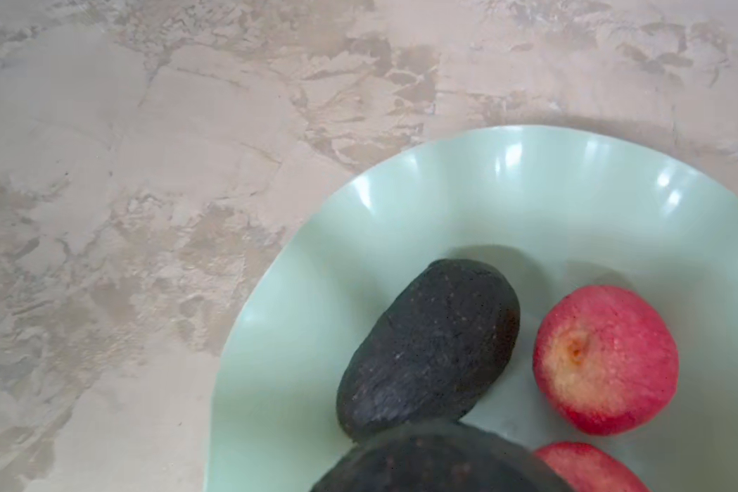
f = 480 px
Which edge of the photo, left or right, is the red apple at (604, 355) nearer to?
right
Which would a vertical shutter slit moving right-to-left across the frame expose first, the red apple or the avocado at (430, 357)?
the red apple
